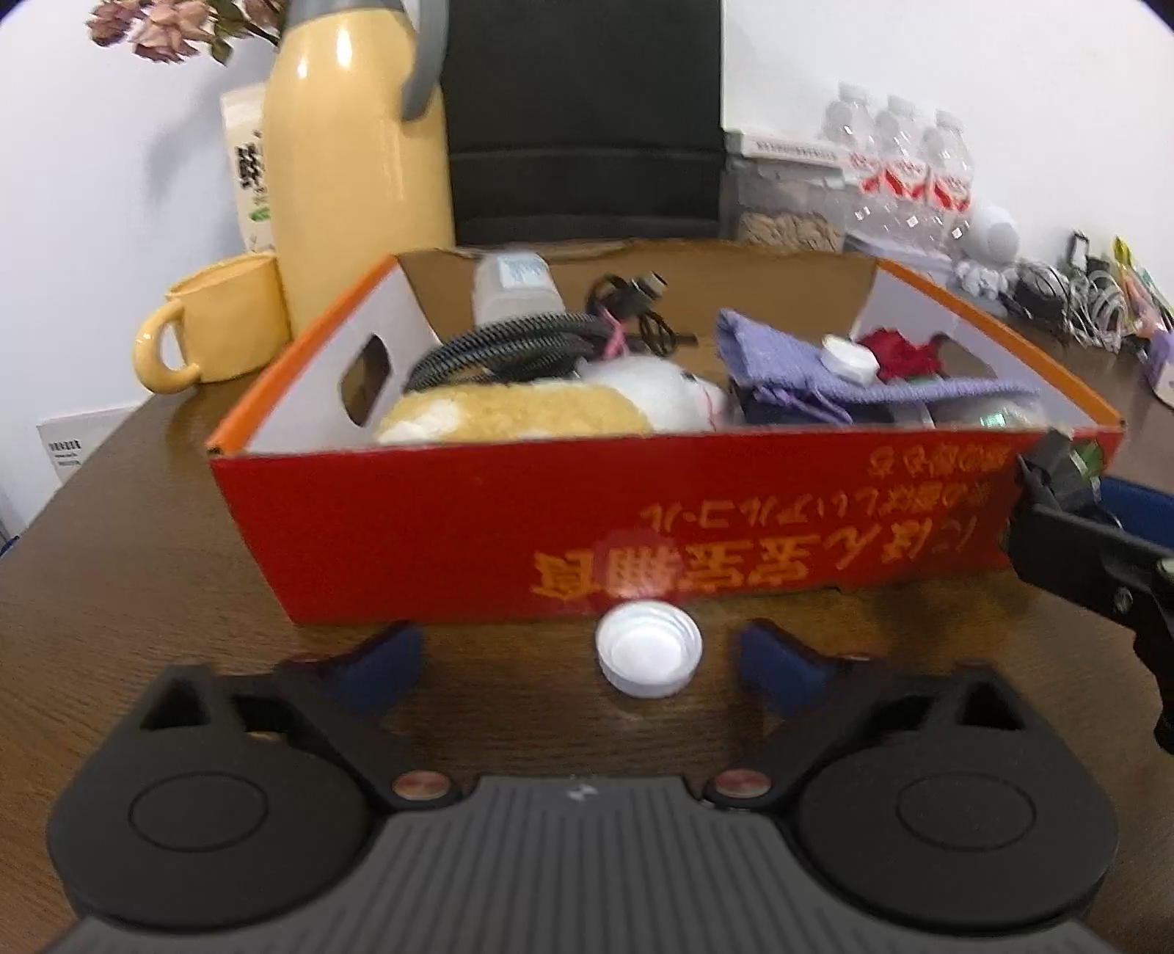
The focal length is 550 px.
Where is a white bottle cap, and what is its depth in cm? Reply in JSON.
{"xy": [646, 657], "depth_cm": 14.7}
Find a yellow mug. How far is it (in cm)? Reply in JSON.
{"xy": [213, 331], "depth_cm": 31.7}
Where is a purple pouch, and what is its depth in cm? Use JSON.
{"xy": [800, 368], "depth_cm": 19.5}
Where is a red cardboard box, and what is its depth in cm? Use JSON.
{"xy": [661, 507], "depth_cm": 13.9}
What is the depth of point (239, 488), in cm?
12.6
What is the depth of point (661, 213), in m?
0.43
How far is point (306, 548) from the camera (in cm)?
14.1
